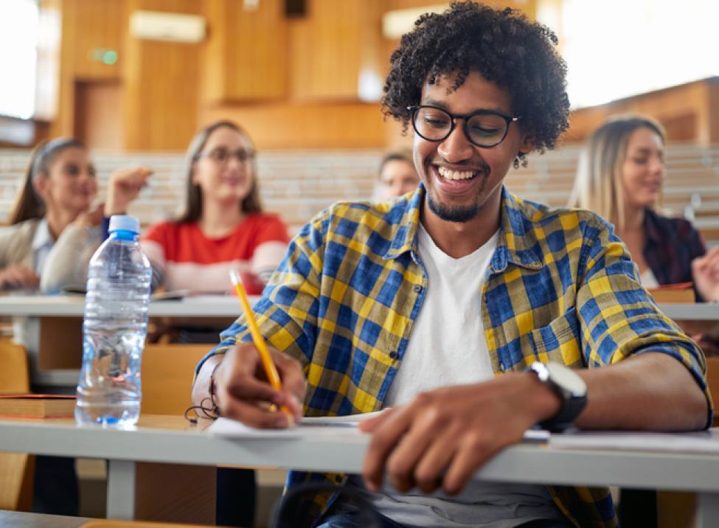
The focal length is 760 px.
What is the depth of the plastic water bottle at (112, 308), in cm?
100.9
